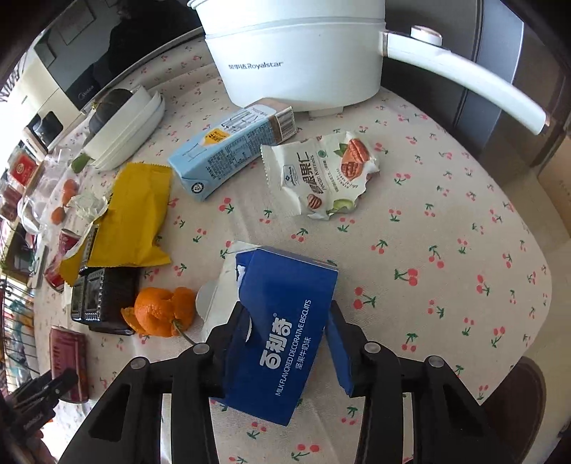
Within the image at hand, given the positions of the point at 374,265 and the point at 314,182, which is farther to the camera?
the point at 314,182

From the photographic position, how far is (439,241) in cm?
13.5

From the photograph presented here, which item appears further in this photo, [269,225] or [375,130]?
[375,130]

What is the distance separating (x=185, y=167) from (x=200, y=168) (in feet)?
0.046

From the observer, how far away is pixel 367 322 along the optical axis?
12.3cm

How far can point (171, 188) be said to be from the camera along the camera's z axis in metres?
0.205

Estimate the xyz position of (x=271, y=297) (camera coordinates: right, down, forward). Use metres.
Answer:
(-0.008, 0.024, 0.112)

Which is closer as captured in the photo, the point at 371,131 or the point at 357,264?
the point at 357,264

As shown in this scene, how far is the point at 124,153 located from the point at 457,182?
0.427m

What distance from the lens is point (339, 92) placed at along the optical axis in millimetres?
184

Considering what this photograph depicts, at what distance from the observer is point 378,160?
0.540ft

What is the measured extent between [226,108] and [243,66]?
0.111 metres

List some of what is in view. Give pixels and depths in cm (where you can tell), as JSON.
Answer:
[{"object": "yellow wrapper", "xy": [131, 213], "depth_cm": 15.4}, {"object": "torn blue biscuit box", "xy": [285, 303], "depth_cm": 11.0}, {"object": "nut wrapper", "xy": [321, 175], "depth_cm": 17.0}, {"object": "white electric pot", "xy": [296, 53]}, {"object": "milk carton", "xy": [228, 153], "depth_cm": 16.5}]

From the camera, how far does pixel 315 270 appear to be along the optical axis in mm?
116

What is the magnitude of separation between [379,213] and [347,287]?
62 millimetres

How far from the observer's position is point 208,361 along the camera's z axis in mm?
71

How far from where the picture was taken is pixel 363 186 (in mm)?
156

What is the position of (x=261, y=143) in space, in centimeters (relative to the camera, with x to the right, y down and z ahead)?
(-2.3, -9.6, 18.0)
